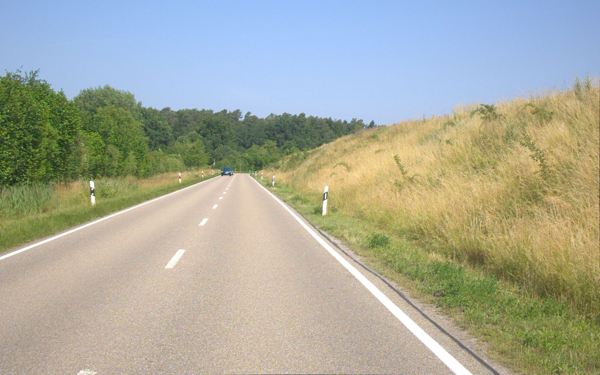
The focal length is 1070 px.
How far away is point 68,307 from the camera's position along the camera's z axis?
11.5m

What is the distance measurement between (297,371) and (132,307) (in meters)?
3.97

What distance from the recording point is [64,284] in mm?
13789

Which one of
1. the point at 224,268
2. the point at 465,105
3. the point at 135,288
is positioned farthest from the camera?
the point at 465,105

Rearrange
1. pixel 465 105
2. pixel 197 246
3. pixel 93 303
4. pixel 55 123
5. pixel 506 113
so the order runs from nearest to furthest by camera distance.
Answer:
pixel 93 303, pixel 197 246, pixel 506 113, pixel 465 105, pixel 55 123

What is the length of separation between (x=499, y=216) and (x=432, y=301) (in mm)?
7877

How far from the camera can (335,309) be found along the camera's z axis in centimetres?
1181

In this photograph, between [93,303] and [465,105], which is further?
[465,105]

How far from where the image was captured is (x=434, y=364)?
28.0ft

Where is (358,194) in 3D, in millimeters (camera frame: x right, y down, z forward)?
(2500, 438, 44146)

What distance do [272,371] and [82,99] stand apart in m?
65.9

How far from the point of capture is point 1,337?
955cm

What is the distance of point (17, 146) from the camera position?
2140 inches

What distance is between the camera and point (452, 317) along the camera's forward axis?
37.7 feet

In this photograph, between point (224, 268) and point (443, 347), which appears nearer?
point (443, 347)

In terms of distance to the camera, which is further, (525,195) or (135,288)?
(525,195)

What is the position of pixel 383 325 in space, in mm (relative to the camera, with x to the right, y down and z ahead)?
(848, 1400, 10661)

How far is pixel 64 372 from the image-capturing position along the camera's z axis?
313 inches

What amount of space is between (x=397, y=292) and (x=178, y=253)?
20.8 ft

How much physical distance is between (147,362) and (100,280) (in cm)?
614

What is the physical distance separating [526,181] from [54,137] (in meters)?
43.9

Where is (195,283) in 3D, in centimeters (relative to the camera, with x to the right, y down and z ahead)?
(-135, 131, 1413)

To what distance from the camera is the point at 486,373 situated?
321 inches
